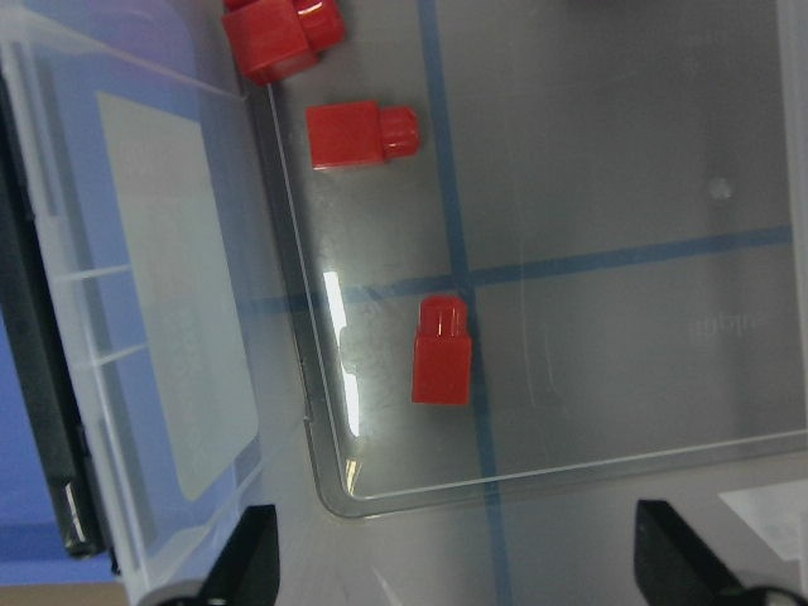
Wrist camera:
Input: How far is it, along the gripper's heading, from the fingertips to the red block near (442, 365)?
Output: 6.2 in
